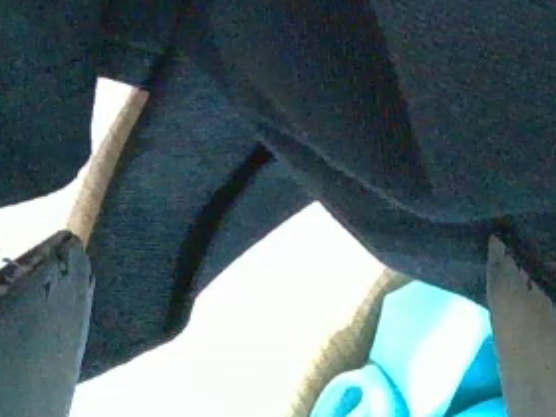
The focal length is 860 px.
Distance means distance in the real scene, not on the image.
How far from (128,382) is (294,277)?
5.1 cm

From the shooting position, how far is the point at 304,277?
0.747ft

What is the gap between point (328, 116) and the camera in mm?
119

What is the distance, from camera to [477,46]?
0.088 metres

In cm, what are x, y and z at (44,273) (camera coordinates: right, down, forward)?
(-3.3, 0.9, 12.2)

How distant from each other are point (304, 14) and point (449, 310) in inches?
5.41

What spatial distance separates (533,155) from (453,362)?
15.3 centimetres

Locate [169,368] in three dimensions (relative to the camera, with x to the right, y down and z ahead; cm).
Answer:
(-2.6, 3.8, 20.7)

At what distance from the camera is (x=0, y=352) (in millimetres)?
103

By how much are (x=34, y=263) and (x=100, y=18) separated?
56 mm

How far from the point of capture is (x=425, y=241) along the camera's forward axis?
15.4 cm

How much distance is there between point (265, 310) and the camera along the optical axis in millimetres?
222

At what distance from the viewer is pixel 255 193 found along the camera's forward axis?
0.642 feet

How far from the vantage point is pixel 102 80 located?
0.182 metres

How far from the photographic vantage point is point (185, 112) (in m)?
0.186

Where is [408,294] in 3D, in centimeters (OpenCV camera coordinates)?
(3.7, 2.4, 24.4)

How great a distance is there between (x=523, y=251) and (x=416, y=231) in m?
0.024
